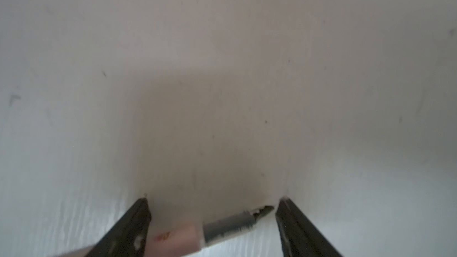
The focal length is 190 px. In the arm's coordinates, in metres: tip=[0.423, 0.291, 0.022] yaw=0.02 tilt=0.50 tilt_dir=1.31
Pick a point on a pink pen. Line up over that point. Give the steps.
Pink pen: pixel (182, 241)
Where the gripper would land: (209, 200)
Error right in the picture: about -0.015 m
Error up in the picture: about -0.018 m
Picture right, in the arm's axes = (cos(yaw), sin(yaw)) = (cos(0.02), sin(0.02)) = (1.000, 0.020)
Picture up, in the arm's axes = (-sin(yaw), cos(yaw)) = (-0.020, 1.000)
Move = error right * picture right + error up * picture up = -0.015 * (1.000, 0.020) + (-0.018) * (-0.020, 1.000) = (-0.015, -0.018) m
Target = tip + move = (0.423, 0.291) + (-0.015, -0.018) = (0.408, 0.273) m
Length of the move = sqrt((-0.015)^2 + (-0.018)^2) = 0.023 m
Lined up to begin with (within 0.02 m)? 0.023 >= 0.02, so no
